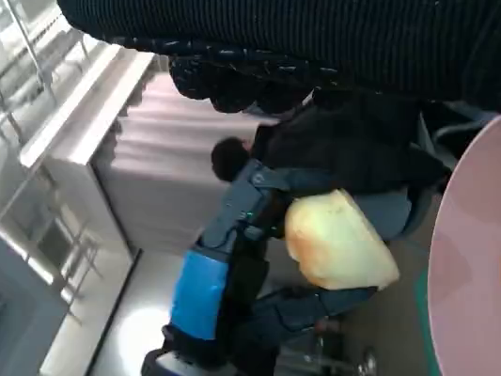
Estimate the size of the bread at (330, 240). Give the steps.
Real size ~ 5.1 cm
Opposite edges: (302, 198), (362, 286)
Size in pixels = sqrt((362 - 302)**2 + (286 - 198)**2) = 107 px
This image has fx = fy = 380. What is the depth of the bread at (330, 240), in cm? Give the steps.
Distance from the camera = focal length * real size / size in pixels = 380 * 5.1 / 107 = 18.1 cm
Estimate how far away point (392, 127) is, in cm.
99.9
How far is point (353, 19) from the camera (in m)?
0.078
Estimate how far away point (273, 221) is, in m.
0.204
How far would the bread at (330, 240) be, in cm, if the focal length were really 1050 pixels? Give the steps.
Distance from the camera = focal length * real size / size in pixels = 1050 * 5.1 / 107 = 50.0 cm
